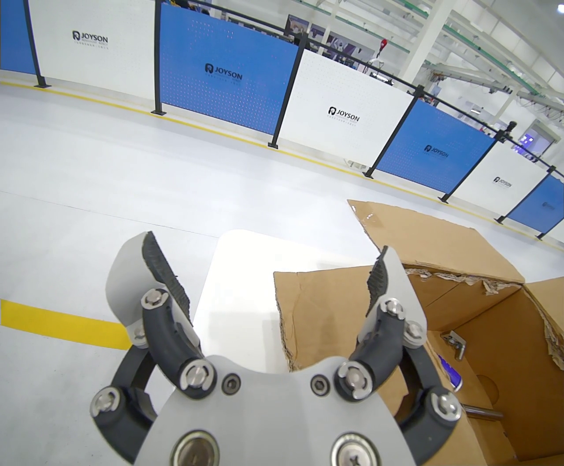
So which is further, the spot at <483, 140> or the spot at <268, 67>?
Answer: The spot at <483, 140>
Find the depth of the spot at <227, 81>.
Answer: 230 centimetres
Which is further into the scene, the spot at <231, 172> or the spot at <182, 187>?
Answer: The spot at <231, 172>
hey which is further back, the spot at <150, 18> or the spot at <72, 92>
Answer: The spot at <72, 92>
